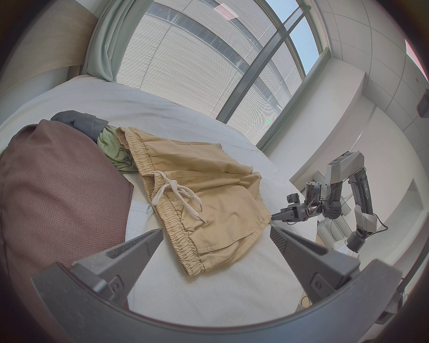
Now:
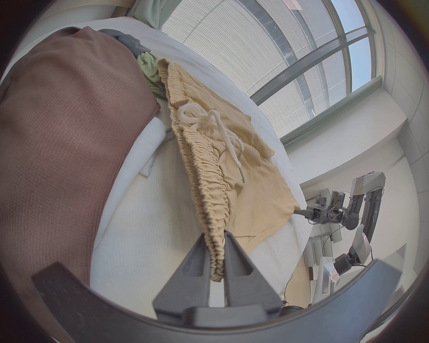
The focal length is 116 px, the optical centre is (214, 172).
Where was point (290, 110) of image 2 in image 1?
[258, 114]
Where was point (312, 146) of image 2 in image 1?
[289, 138]
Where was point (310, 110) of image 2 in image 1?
[275, 106]
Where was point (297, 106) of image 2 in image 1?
[263, 108]
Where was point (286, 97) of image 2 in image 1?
[249, 104]
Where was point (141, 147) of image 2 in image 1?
[132, 237]
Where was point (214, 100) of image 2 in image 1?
[181, 149]
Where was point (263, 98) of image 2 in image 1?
[229, 112]
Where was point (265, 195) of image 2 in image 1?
[254, 220]
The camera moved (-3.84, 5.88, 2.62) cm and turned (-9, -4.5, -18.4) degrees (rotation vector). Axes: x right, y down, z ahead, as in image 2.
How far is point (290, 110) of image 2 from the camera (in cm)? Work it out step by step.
Same point in image 1: (258, 114)
Lens distortion: too large to triangulate
Estimated depth ≈ 143.5 cm
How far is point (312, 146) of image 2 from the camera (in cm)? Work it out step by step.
Same point in image 1: (289, 138)
Lens distortion: too large to triangulate
Estimated depth ≈ 161.5 cm
